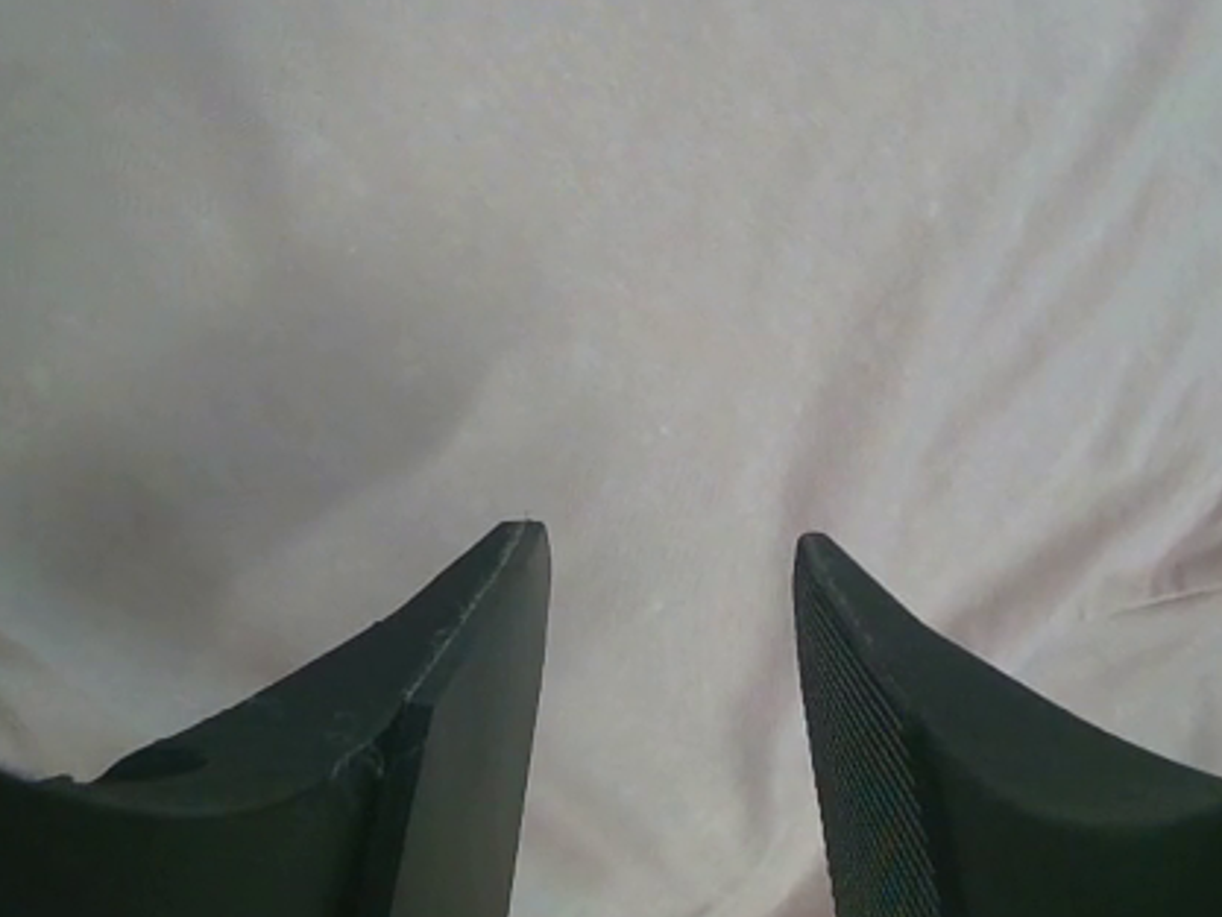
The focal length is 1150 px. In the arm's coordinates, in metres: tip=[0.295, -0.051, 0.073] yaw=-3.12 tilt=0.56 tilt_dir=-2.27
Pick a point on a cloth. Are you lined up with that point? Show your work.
Cloth: pixel (997, 142)
Spot straight below the gripper: (534, 373)
Offset right in the picture ≈ 0.090 m
Offset up in the picture ≈ 0.033 m
Picture right, in the arm's axes = (cos(yaw), sin(yaw)) = (cos(-3.12), sin(-3.12)) = (-1.000, -0.022)
Picture up, in the arm's axes = (-sin(yaw), cos(yaw)) = (0.022, -1.000)
Move = offset right * picture right + offset up * picture up = 0.090 * (-1.000, -0.022) + 0.033 * (0.022, -1.000) = (-0.089, -0.035) m
New position = tip + move = (0.295, -0.051) + (-0.089, -0.035) = (0.206, -0.086) m
Distance to move = sqrt((-0.089)^2 + (-0.035)^2) = 0.096 m
Lined up (within 0.02 m)? 0.096 >= 0.02, so no
